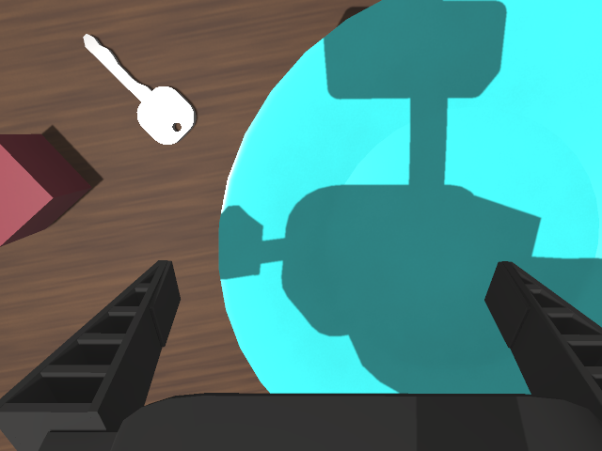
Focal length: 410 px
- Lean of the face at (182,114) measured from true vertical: 90°
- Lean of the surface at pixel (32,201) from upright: 90°
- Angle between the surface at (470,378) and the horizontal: 20°
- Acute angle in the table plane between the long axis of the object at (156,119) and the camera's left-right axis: 46°
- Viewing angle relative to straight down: 13°
